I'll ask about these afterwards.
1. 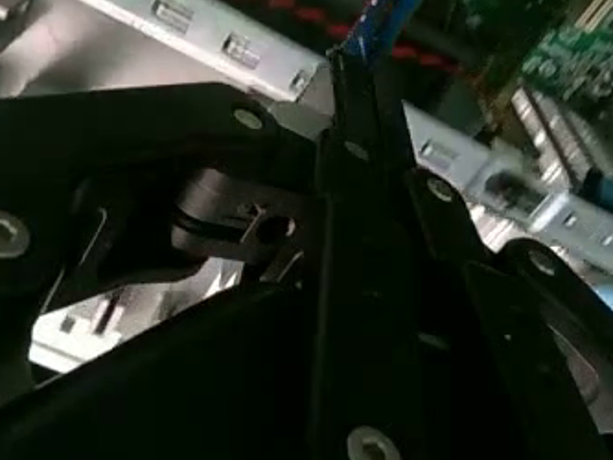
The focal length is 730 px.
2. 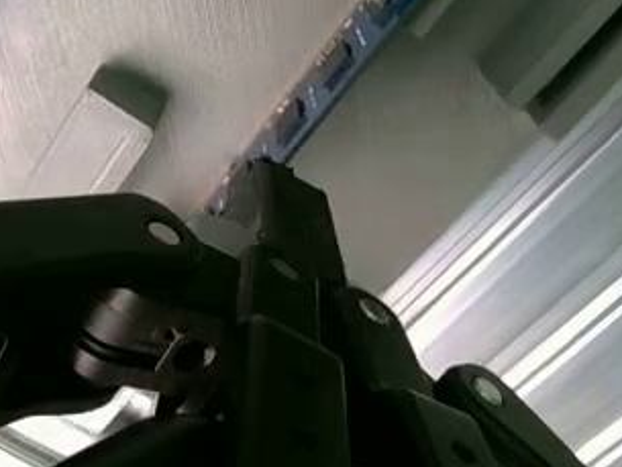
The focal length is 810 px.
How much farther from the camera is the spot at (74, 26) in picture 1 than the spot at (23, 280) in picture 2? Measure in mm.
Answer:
278
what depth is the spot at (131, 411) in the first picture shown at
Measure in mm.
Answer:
69
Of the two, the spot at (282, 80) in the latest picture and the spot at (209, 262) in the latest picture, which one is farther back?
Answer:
spot at (282, 80) in the latest picture
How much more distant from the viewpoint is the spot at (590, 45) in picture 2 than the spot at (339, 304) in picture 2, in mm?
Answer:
34
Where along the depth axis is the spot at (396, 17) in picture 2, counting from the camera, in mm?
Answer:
152
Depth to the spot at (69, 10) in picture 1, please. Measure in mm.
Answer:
366
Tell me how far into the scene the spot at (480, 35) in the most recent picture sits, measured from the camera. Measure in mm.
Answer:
180
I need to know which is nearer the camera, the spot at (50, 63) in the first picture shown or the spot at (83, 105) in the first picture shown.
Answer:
spot at (83, 105) in the first picture shown
